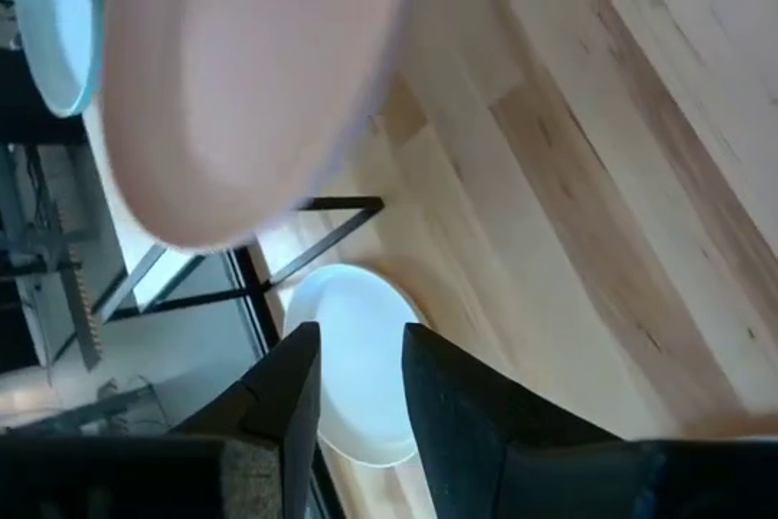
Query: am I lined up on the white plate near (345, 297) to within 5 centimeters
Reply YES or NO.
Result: NO
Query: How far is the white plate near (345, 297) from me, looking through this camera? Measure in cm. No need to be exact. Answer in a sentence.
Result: The camera sees the white plate near (345, 297) at a depth of 45 centimeters.
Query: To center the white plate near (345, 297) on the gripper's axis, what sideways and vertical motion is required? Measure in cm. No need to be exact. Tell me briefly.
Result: Go 1 centimeter right and 13 centimeters down.
